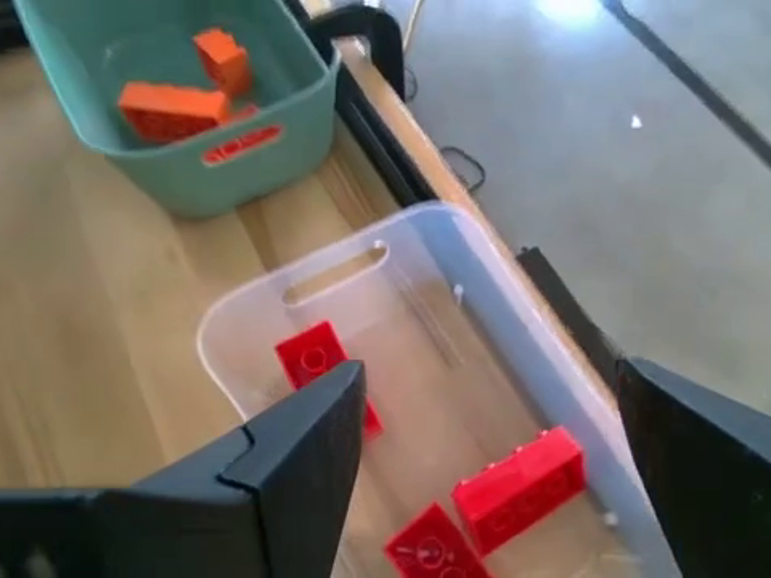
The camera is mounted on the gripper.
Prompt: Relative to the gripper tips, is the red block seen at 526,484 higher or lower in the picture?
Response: lower

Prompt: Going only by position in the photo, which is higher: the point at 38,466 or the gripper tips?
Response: the gripper tips

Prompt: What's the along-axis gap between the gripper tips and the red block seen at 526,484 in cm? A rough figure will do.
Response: 10

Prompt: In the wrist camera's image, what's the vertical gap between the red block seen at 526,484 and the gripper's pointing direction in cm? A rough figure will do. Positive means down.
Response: 11

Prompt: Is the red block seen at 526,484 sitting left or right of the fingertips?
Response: right

